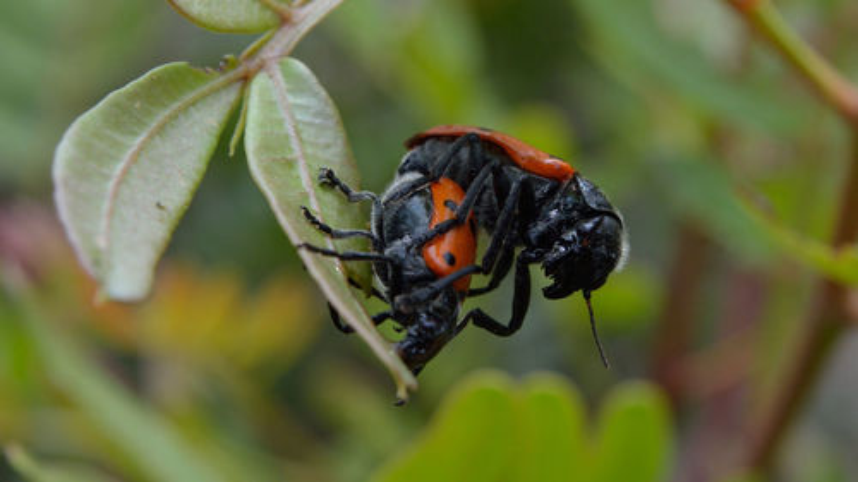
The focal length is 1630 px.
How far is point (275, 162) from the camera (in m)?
0.085
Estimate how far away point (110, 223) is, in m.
0.079
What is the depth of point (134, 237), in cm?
8.0
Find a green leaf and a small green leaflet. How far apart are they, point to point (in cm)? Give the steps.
Green leaf: at (294, 182), depth ≈ 8.6 cm
Small green leaflet: at (138, 170), depth ≈ 8.2 cm
Gap across the image ≈ 0.8 cm
Depth gap = 8.6 − 8.2 = 0.4 cm
Total distance = √(gap across the image² + depth gap²) = √(0.8² + 0.4²) = 0.9 cm
